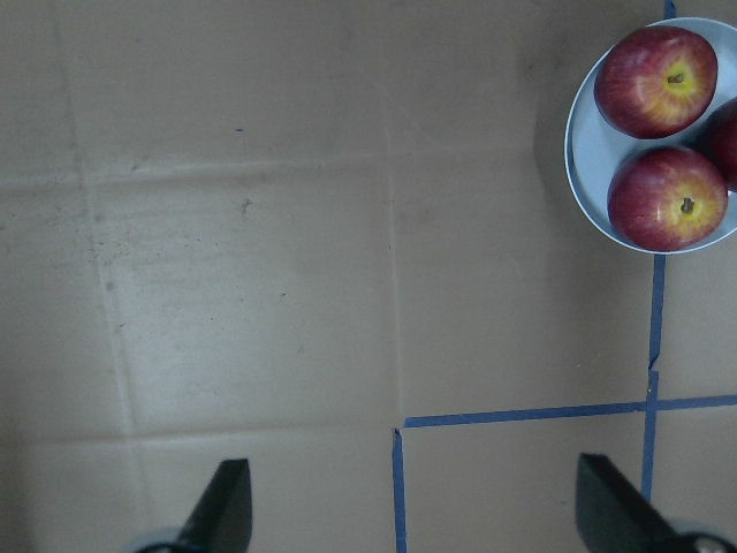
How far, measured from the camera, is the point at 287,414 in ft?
1.593

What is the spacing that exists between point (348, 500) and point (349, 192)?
0.289 m

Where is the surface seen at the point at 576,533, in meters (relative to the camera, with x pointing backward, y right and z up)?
(-0.518, 0.196, -0.255)

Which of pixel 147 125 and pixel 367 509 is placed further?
pixel 367 509

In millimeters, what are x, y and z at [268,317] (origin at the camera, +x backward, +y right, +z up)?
(-466, -93, -39)

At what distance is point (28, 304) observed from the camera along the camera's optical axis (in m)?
0.458

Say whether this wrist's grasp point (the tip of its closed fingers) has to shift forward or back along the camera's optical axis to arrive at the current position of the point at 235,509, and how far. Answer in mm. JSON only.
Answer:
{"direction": "back", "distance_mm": 30}

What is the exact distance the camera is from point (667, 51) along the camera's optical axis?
0.363 meters

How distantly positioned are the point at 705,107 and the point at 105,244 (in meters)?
0.478

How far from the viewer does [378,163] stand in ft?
1.449

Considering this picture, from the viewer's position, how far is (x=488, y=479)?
0.504 meters

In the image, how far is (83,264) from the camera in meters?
0.452

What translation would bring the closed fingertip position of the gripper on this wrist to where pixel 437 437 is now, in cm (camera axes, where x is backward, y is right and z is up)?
(-33.4, 4.6, -9.2)

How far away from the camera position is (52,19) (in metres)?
0.413

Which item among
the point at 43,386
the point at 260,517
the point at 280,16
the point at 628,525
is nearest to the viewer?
the point at 628,525

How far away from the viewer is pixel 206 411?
0.483 meters

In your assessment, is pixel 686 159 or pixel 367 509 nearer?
pixel 686 159

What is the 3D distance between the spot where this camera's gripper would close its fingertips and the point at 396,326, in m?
0.311

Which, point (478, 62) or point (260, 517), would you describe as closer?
point (478, 62)

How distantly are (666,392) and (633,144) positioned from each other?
229 mm

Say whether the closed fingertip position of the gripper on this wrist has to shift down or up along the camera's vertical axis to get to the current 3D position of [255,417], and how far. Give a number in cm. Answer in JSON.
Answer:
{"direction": "down", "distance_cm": 7.2}

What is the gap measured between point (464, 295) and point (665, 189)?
17.4cm

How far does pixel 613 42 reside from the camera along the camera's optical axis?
426mm

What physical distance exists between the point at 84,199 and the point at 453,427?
377mm

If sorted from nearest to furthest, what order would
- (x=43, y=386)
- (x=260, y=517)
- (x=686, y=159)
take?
(x=686, y=159) → (x=43, y=386) → (x=260, y=517)

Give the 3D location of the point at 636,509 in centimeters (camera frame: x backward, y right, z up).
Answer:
(-11.5, 5.7, -5.1)
